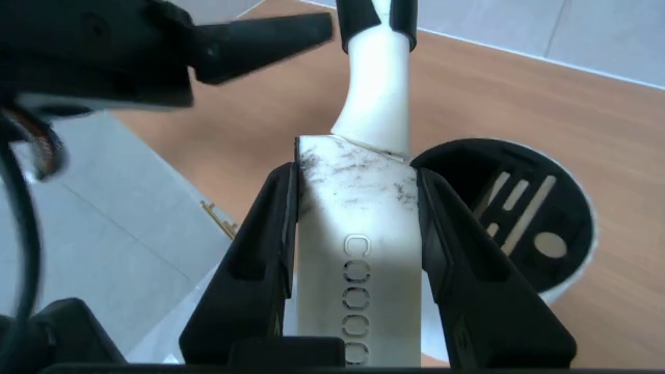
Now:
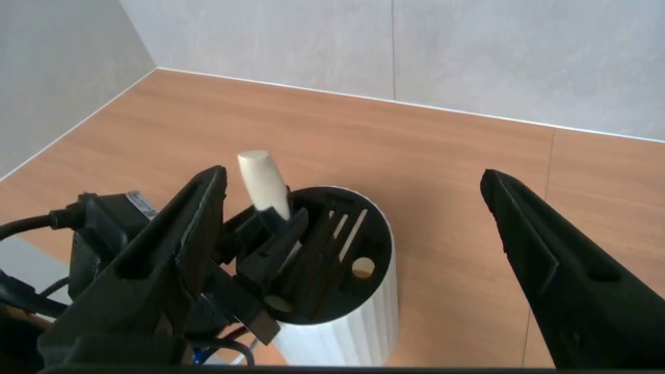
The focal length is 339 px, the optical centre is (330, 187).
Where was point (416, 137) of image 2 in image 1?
[568, 104]
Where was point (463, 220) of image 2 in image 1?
[622, 211]
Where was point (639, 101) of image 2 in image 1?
out of view
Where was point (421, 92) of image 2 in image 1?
[589, 50]
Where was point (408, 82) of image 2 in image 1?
[575, 35]
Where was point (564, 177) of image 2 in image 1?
out of view
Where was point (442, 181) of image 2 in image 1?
[597, 160]
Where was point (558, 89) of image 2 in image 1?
out of view
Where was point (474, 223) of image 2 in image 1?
[637, 217]
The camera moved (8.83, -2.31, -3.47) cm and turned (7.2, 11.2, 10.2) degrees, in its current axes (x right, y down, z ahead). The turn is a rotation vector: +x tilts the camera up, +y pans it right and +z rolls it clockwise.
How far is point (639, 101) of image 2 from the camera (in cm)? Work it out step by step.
Match in image 1: out of view, so can't triangulate
Depth by eye ≈ 53.1 cm
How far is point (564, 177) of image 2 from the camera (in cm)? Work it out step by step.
Match in image 1: out of view, so can't triangulate
Depth by eye ≈ 57.6 cm
